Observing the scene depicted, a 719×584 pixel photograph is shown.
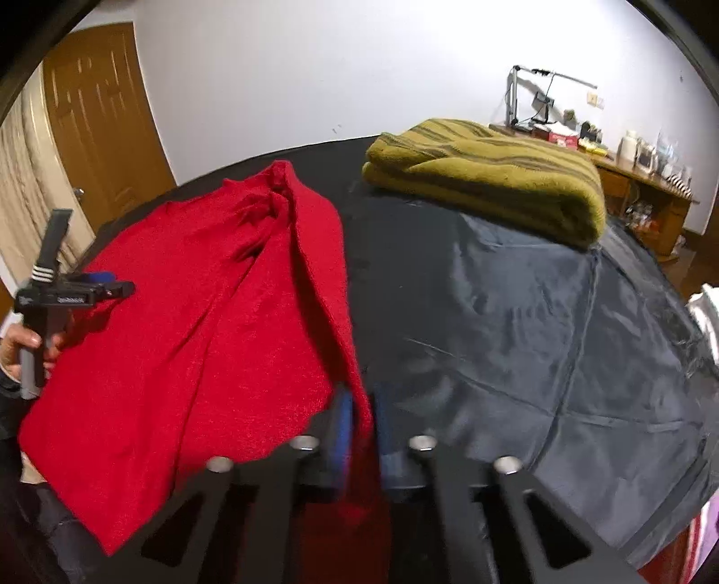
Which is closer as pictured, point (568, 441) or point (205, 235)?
point (568, 441)

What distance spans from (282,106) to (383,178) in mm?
1591

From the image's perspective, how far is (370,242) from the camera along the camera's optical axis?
0.218 m

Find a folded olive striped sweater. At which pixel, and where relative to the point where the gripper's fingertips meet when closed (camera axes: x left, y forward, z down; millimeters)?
[490,175], offset (-111, 77, -159)

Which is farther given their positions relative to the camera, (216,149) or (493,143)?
(216,149)

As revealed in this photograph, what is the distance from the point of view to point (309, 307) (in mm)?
170

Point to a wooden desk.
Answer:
[647,189]

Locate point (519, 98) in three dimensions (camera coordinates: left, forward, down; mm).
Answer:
(-973, 1141, -1357)

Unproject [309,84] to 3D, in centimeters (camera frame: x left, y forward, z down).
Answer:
(32.3, 120.5, -135.6)

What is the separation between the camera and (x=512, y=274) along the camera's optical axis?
16.9cm

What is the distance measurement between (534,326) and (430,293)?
0.068 m

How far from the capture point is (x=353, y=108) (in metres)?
1.325

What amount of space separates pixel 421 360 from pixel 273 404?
7.9 cm

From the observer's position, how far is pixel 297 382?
0.447 ft

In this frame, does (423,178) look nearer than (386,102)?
Yes

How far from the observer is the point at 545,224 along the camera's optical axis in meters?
0.196

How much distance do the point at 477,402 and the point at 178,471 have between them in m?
0.152

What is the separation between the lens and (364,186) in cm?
30.6

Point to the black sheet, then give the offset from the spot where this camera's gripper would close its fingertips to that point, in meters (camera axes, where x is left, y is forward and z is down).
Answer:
[539,324], offset (-0.101, 0.009, -0.031)

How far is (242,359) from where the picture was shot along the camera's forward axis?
14.8cm
